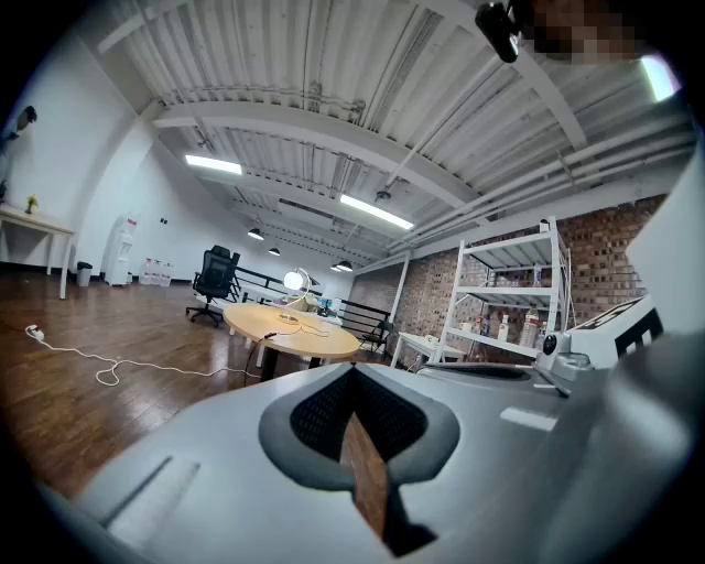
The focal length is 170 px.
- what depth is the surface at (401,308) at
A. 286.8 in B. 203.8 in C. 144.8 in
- C.
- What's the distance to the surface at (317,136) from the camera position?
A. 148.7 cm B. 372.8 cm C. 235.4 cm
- A.
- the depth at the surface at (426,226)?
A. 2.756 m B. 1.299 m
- A.
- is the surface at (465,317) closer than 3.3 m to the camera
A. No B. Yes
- B.
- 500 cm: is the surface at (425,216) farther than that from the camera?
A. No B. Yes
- A.
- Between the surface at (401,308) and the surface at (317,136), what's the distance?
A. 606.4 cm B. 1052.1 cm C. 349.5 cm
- C.
